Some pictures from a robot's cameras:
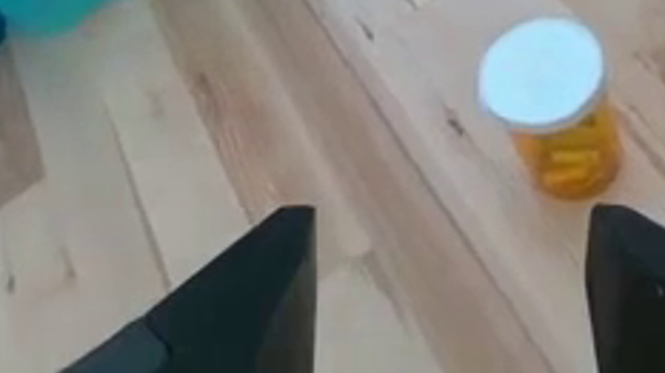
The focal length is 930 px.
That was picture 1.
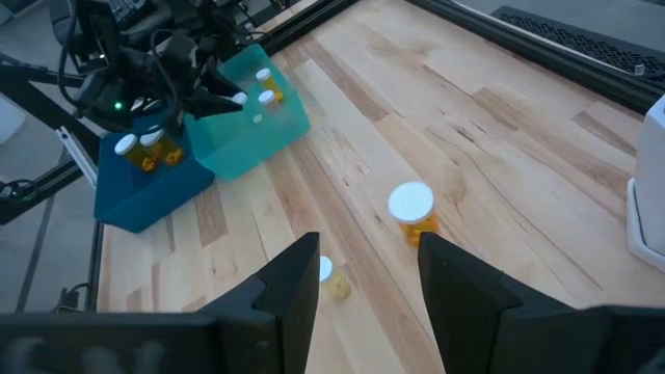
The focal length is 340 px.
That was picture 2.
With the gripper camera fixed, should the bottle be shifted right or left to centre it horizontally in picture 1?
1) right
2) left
2
